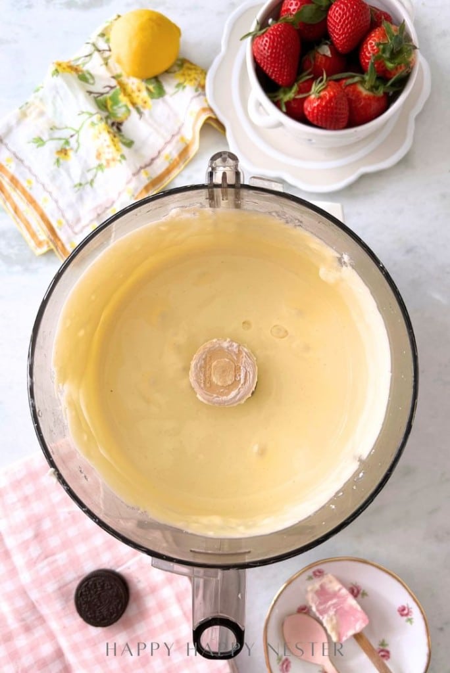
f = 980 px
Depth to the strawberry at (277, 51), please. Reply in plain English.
Looking through the camera, the strawberry at (277, 51) is about 657 millimeters away.
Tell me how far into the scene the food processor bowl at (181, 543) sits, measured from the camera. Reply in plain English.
The food processor bowl at (181, 543) sits 627 millimeters from the camera.
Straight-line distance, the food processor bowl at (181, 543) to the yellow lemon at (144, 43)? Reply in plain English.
The food processor bowl at (181, 543) and the yellow lemon at (144, 43) sit about 343 millimeters from each other.
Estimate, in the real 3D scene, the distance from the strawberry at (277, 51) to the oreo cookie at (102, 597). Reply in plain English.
Straight-line distance, the strawberry at (277, 51) to the oreo cookie at (102, 597): 400 millimeters.
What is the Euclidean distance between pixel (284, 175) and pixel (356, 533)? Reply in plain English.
distance from pixel (284, 175) to pixel (356, 533) is roughly 264 millimeters
